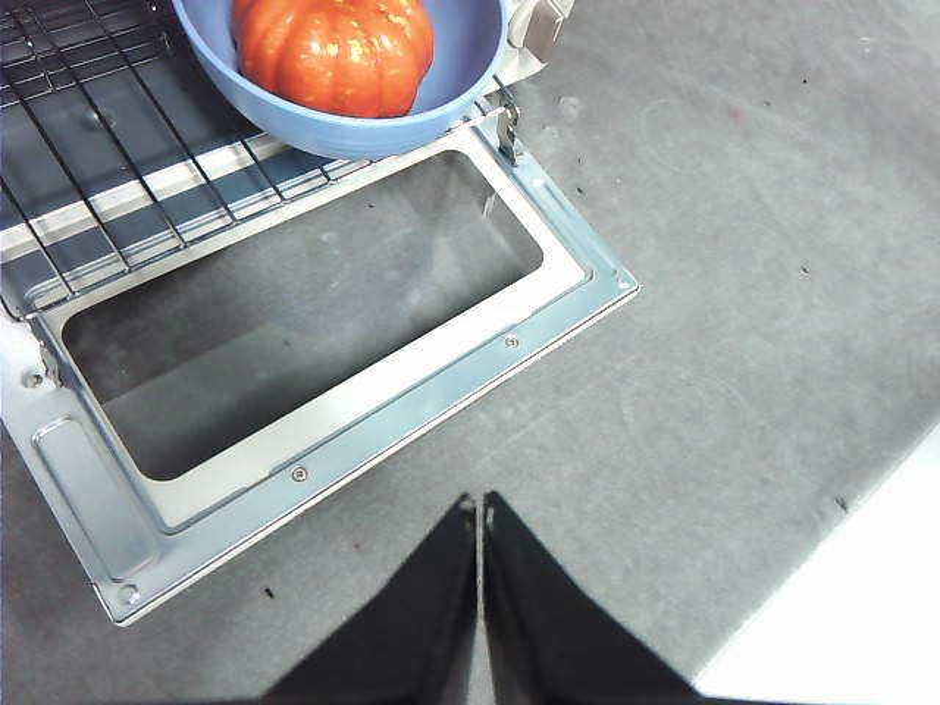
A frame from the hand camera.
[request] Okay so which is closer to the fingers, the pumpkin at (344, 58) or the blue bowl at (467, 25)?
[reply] pumpkin
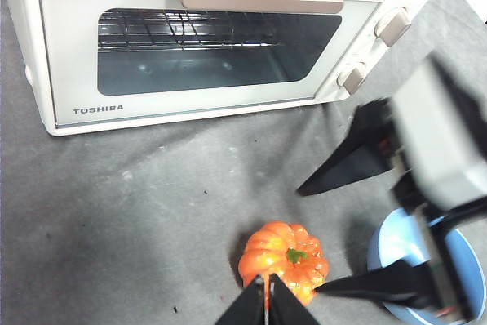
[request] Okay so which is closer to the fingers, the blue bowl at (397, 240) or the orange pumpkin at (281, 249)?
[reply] orange pumpkin
